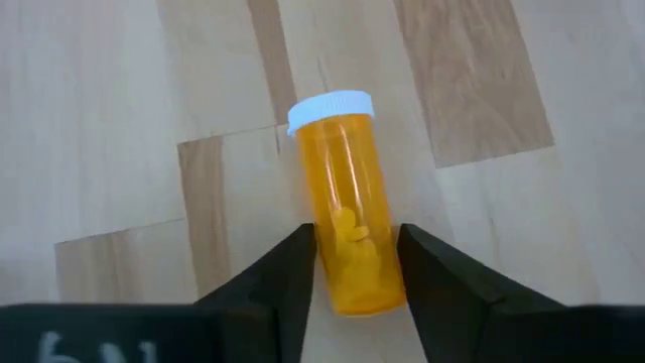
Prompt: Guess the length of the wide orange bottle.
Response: 2.4 inches.

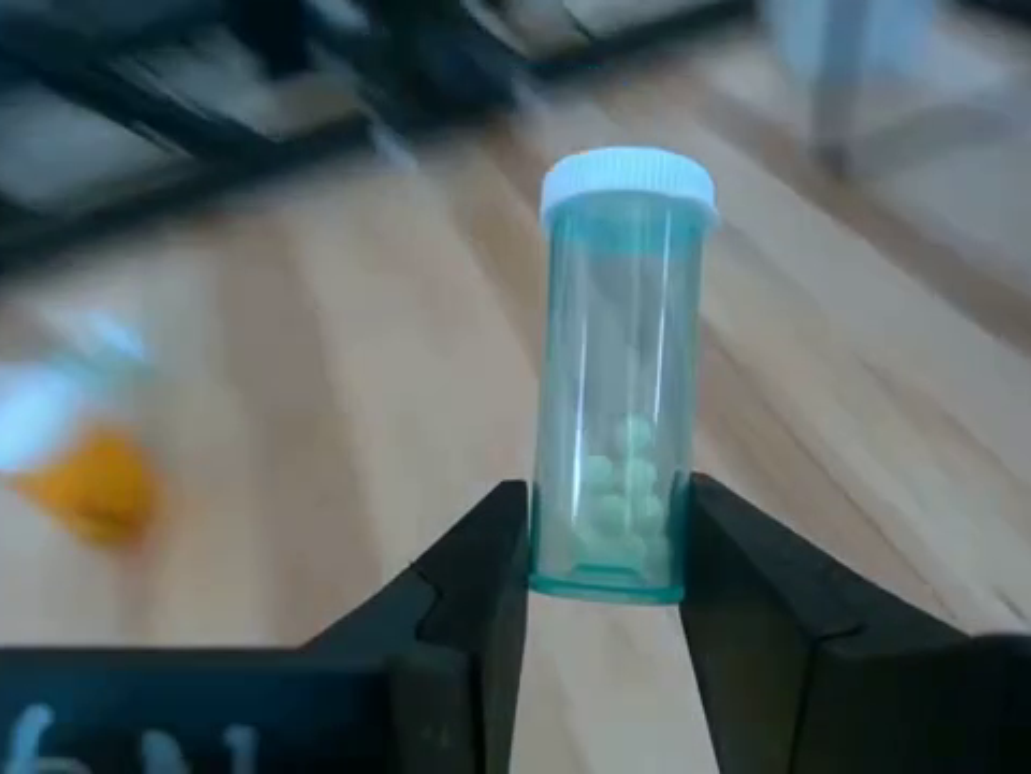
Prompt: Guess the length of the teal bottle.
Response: 2.7 inches.

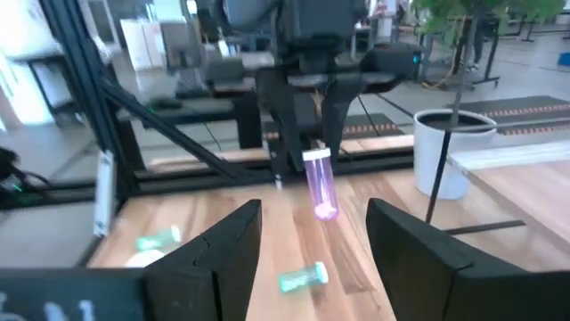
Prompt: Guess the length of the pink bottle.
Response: 2.6 inches.

